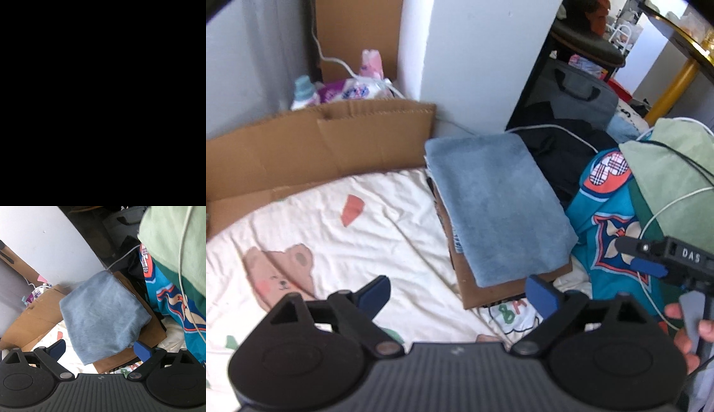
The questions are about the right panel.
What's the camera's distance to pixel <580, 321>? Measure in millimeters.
79
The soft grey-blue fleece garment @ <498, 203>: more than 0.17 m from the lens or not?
yes
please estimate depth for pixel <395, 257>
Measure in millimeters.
464
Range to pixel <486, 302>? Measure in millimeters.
435
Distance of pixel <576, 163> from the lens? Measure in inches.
23.2
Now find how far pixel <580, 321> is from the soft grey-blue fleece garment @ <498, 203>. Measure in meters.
0.349
